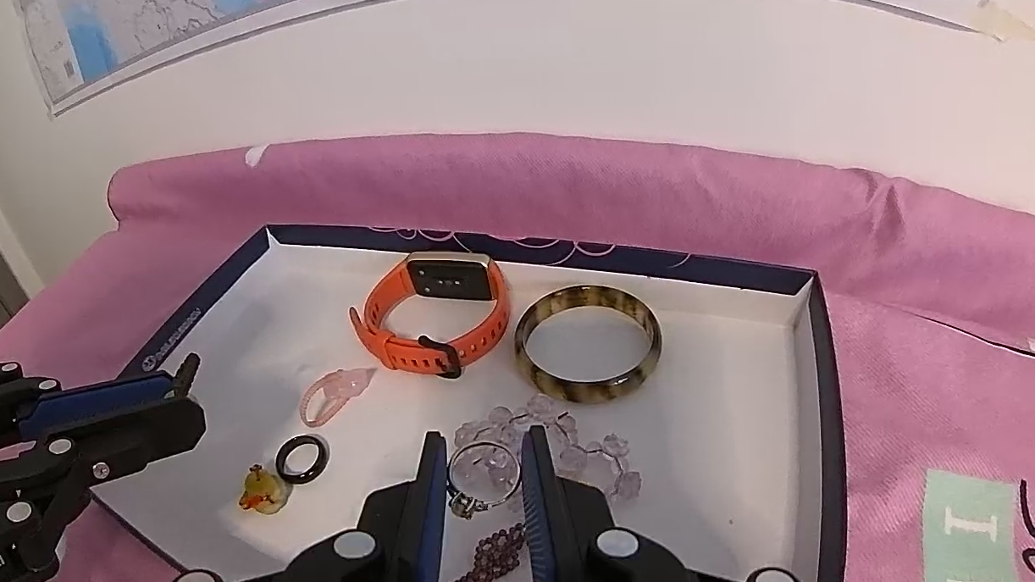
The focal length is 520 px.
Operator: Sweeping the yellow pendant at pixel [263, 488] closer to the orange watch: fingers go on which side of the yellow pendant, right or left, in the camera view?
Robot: left
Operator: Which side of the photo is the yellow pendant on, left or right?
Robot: left
